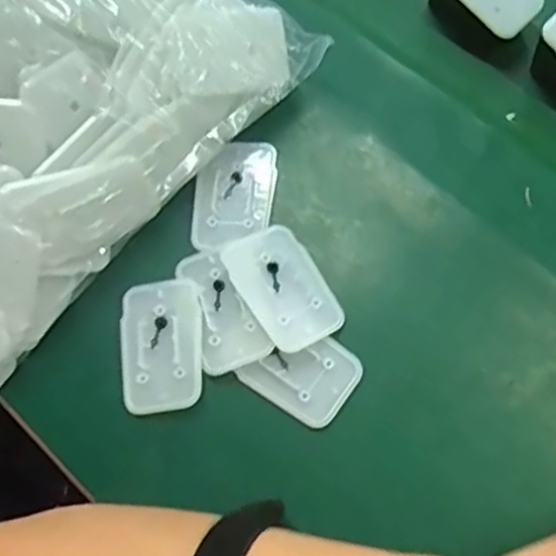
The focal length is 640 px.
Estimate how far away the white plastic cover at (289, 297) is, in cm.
34.1
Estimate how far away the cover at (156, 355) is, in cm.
33.7
